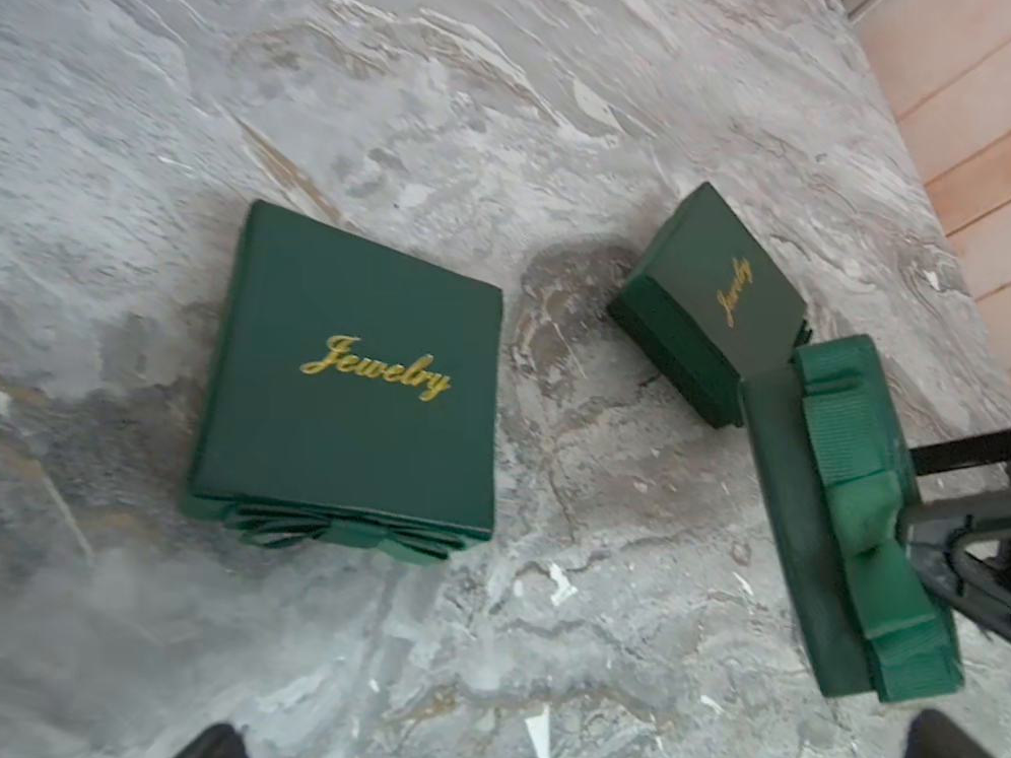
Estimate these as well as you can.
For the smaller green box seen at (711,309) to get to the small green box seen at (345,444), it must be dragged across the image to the left.
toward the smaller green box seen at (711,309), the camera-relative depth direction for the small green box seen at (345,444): farther
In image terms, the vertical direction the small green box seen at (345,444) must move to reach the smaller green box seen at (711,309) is up.
